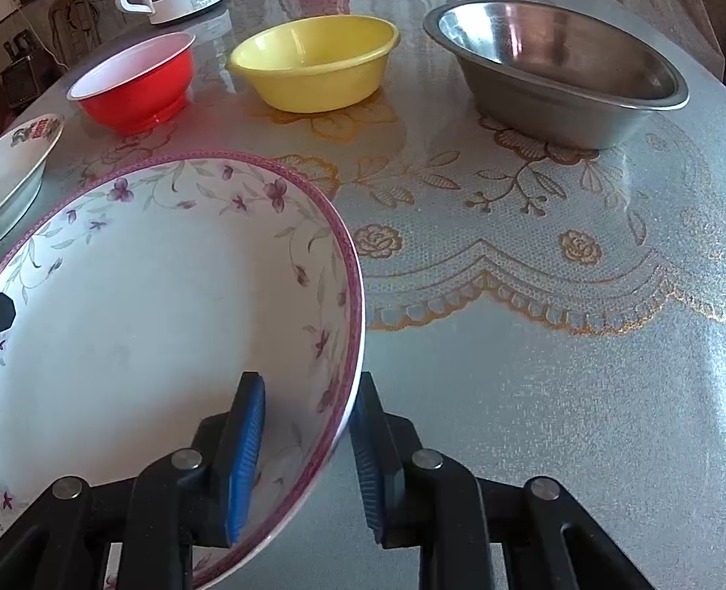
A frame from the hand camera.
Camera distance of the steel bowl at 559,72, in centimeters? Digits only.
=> 22.8
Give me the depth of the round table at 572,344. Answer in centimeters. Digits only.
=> 13.7
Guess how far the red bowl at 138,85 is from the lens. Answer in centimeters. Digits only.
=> 21.4
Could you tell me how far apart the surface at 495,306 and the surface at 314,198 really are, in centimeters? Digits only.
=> 8.2
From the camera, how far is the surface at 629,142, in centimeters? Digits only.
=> 20.6
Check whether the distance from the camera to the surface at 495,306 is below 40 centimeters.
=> yes
